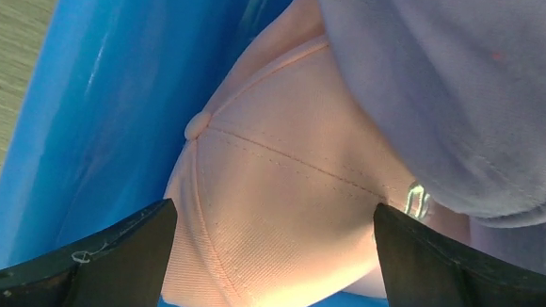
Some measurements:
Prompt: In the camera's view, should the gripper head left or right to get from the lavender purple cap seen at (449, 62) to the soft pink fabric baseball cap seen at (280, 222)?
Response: left

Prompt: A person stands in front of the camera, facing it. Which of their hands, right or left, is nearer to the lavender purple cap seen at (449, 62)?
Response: left

